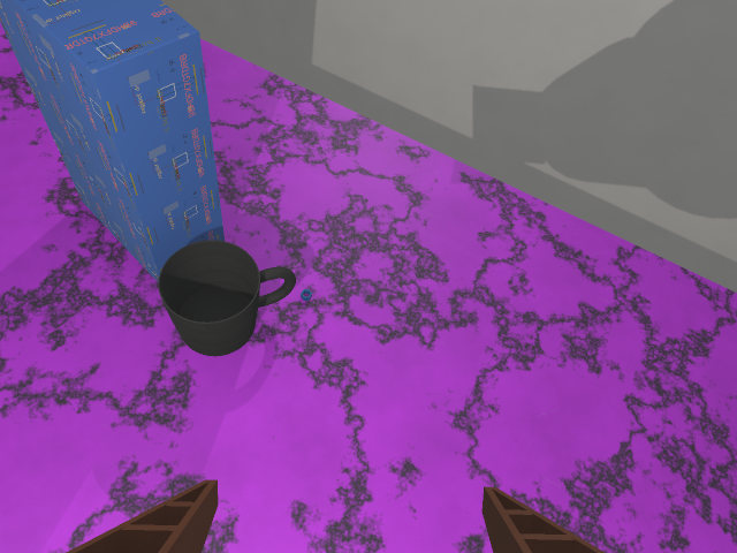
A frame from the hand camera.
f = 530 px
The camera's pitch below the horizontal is 56 degrees.
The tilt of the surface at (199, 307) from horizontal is 0 degrees.
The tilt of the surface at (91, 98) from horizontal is 90 degrees.
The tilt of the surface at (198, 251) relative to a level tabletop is 88 degrees.
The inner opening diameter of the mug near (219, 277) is 7.6 centimetres.
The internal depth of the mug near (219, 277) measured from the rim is 6.5 centimetres.
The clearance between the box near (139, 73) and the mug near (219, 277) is 2.1 centimetres.
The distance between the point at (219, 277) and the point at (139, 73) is 20.4 centimetres.
